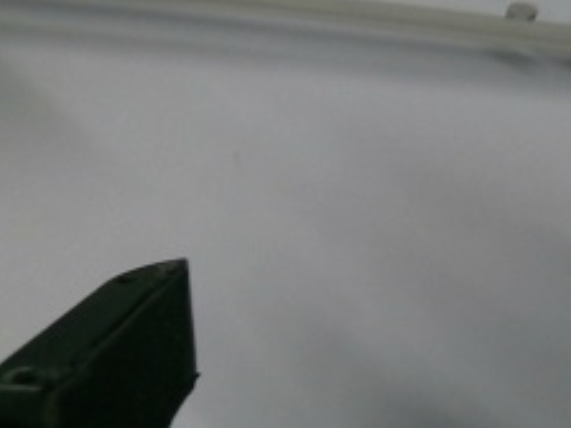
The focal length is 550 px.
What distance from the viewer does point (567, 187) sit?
0.161 metres

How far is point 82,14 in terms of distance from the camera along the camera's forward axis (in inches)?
10.02

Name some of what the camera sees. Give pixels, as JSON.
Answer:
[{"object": "hanger", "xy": [554, 39]}]

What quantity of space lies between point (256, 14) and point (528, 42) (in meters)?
0.109

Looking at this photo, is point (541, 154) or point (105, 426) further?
point (541, 154)

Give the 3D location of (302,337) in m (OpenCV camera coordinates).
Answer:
(0.005, 0.035, 0.156)

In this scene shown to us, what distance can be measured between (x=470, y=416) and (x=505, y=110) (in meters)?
0.104

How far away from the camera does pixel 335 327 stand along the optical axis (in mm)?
155

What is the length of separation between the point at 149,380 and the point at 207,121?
0.464ft

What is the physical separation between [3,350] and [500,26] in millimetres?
185

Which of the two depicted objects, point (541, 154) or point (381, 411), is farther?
point (541, 154)

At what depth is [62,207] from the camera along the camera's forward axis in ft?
0.654

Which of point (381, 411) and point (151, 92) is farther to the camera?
point (151, 92)

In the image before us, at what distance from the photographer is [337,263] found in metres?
0.165

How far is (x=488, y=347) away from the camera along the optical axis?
5.57 inches

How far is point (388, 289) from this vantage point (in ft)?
0.516

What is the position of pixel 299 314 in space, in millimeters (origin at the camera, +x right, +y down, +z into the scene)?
(4, 29, 160)

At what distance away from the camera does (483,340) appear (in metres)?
0.143
